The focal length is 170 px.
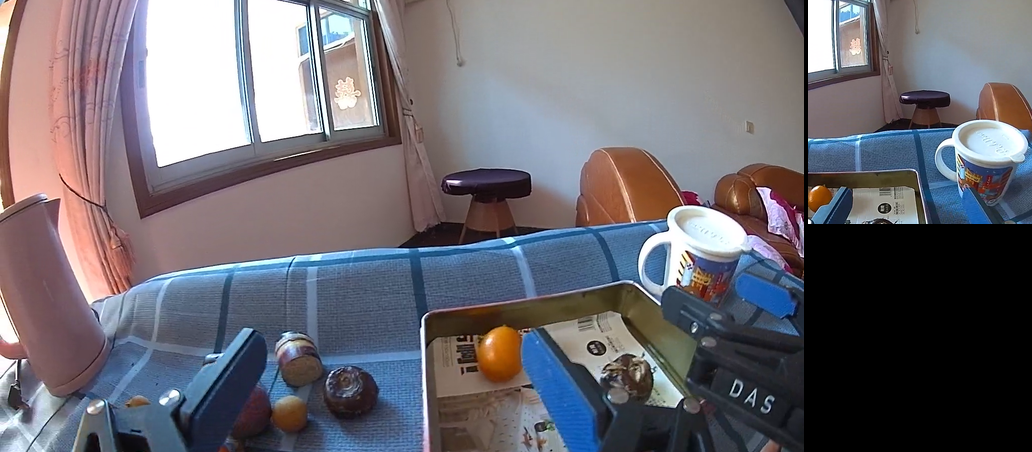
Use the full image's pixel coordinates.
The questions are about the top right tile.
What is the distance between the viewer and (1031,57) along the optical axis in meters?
1.817

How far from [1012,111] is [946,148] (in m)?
0.869

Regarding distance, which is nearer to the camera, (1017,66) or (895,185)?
(895,185)

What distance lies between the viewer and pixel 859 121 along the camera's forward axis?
1.907m

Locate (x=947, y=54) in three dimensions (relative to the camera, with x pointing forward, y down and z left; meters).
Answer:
(2.201, -0.808, -0.384)

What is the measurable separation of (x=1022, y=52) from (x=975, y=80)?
81.3 centimetres

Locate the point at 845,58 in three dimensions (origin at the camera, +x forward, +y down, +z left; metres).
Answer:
(1.765, -0.660, 0.846)

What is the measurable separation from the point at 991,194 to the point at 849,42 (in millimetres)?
2115

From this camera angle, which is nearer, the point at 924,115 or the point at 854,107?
the point at 854,107

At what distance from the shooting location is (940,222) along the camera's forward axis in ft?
0.579

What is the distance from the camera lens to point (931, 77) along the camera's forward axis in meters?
2.359

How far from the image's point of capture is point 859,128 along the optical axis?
1.904m

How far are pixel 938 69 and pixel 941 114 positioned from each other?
65.9 cm

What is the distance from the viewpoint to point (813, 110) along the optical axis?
4.224ft

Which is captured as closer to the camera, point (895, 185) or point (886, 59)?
point (895, 185)

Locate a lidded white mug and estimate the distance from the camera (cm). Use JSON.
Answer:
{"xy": [986, 163], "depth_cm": 16.0}

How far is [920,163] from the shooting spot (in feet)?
0.860

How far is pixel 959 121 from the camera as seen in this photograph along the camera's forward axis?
7.857 ft
